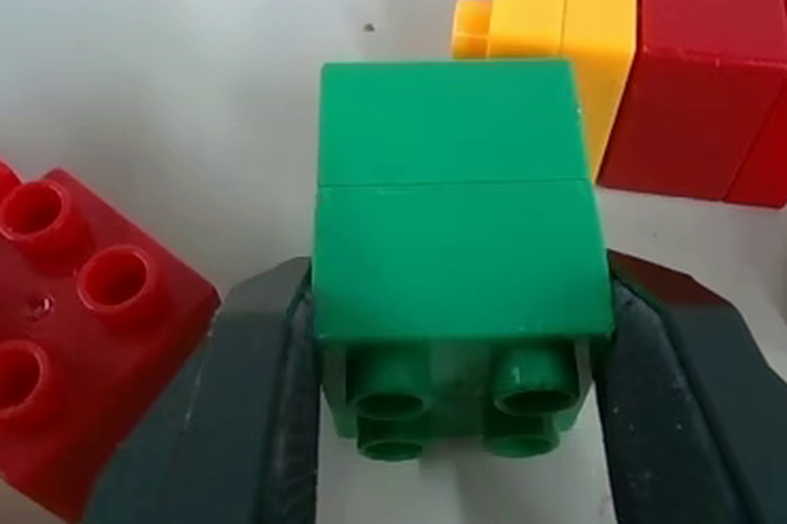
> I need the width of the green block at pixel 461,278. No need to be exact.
about 31 millimeters
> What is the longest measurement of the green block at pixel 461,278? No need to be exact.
about 46 millimeters
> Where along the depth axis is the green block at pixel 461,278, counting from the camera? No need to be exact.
about 87 millimeters
